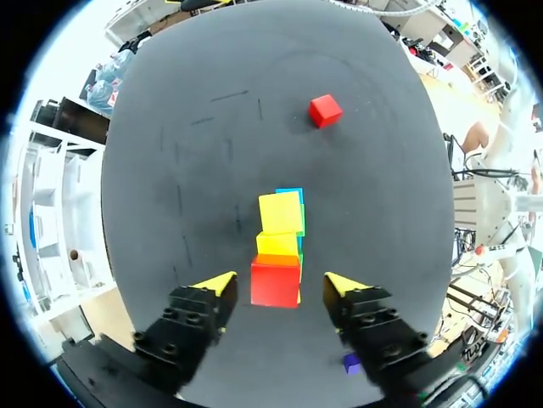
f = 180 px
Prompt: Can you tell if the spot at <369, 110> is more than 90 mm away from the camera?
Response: Yes.

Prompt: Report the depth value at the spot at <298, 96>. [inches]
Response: 8.7 in.

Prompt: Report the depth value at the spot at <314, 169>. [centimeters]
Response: 22.0 cm.

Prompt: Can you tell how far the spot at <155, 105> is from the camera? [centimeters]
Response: 22.7 cm.

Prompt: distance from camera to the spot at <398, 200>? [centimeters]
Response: 21.7 cm.

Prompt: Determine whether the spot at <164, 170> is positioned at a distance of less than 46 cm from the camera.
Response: Yes.

